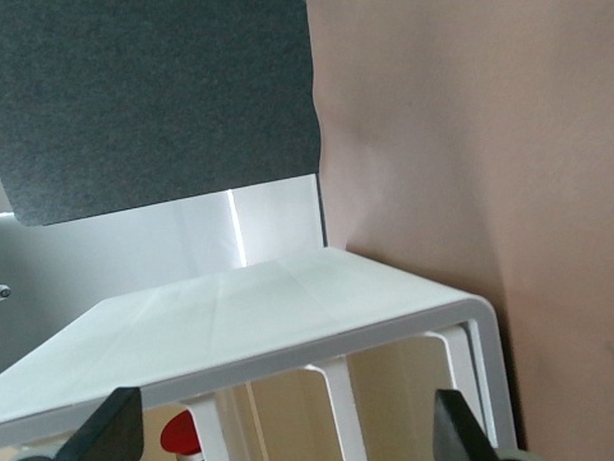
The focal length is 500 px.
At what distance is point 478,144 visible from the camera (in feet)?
0.810

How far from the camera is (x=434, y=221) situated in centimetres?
32.1

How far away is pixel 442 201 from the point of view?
0.304m

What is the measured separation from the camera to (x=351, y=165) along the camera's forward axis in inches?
19.65

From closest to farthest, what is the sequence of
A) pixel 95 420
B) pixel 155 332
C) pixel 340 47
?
1. pixel 95 420
2. pixel 155 332
3. pixel 340 47

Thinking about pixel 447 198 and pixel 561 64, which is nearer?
pixel 561 64

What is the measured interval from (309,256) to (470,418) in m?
0.415

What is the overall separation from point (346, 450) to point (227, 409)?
0.215 ft

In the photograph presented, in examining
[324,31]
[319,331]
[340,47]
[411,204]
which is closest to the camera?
[319,331]

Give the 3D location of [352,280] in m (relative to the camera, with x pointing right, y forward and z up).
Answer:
(0.033, 0.356, -0.036)

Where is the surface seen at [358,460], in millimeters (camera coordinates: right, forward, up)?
(26, 248, -116)

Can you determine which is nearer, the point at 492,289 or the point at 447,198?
the point at 492,289

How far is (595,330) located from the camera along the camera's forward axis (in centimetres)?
18.7

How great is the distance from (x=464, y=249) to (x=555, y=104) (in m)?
0.119

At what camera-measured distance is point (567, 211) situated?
19.0cm

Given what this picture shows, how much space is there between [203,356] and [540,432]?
172mm

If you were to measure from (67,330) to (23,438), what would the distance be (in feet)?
0.675

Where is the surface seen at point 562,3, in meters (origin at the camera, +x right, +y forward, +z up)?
(0.089, 0.169, 0.080)

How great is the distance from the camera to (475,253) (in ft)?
0.897

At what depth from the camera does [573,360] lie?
205mm

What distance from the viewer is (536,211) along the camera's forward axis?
0.687 ft

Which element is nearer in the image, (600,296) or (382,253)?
(600,296)
